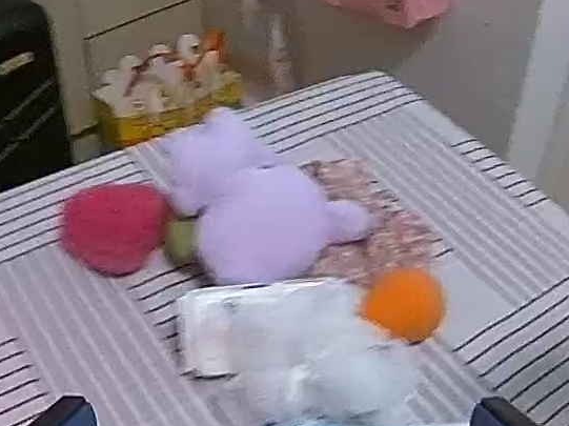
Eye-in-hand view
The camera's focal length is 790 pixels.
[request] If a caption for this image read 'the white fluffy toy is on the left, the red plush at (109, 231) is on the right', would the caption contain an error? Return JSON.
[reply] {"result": "yes"}
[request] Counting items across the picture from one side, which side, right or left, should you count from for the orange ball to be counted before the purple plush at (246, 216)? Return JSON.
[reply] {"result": "right"}
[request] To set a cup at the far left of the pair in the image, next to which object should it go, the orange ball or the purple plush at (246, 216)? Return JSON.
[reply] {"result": "the purple plush"}
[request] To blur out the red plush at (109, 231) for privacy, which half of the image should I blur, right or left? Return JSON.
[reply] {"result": "left"}
